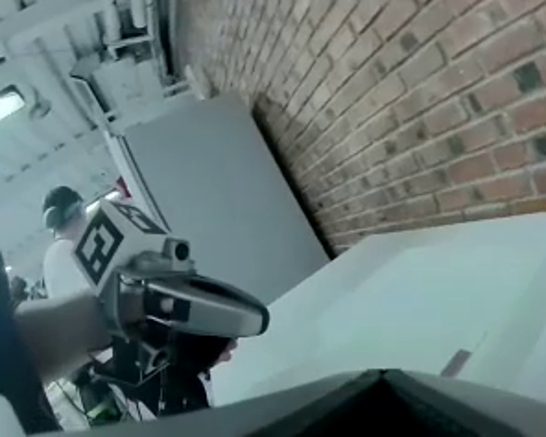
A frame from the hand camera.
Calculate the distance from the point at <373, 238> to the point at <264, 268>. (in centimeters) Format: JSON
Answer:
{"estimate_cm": 47.3}
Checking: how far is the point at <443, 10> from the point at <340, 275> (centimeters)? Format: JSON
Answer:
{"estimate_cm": 62.8}
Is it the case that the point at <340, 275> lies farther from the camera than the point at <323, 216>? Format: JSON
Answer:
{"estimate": false}
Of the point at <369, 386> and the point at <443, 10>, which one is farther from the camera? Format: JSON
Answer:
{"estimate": "point at <443, 10>"}
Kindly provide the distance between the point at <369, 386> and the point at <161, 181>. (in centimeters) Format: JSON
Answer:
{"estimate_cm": 110.6}
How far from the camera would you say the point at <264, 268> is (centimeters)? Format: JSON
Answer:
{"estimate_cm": 113.0}
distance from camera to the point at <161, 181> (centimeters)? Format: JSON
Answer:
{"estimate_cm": 108.0}
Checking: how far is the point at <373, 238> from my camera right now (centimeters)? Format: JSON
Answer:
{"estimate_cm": 83.5}
